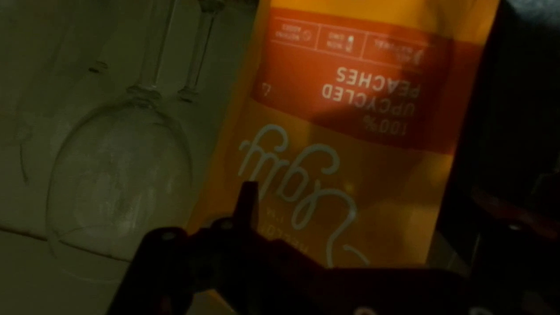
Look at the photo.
[request] What is the distance between the camera and the point at column 102, row 223, in centimeters? Round it.
[reply] Around 18 cm.
[request] What is the distance between the camera and the point at column 133, row 64, in centimeters? Round it.
[reply] Around 27 cm.
[request] What is the distance between the camera and the point at column 17, row 273, in centimeters? Round it.
[reply] Around 27 cm.
